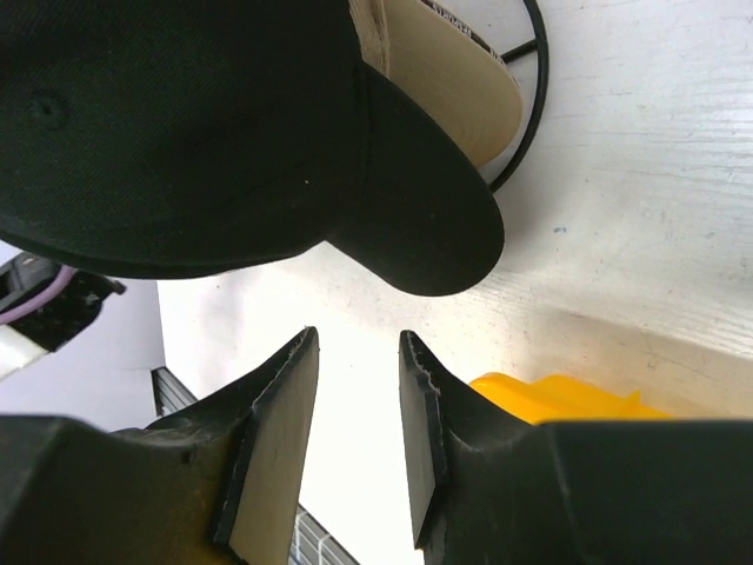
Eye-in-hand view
Question: Does the tan hat at (417, 44) lie closer than 20 cm to the tips of the claw?
Answer: yes

Question: What is the projected distance from the fingertips to the black hat at (184, 140) along the approach direction, in cm?
Answer: approximately 2.3 cm

Question: How far does the black hat at (184, 140) sit to either side of the jaws, in cm?
Answer: left by 4.4 cm

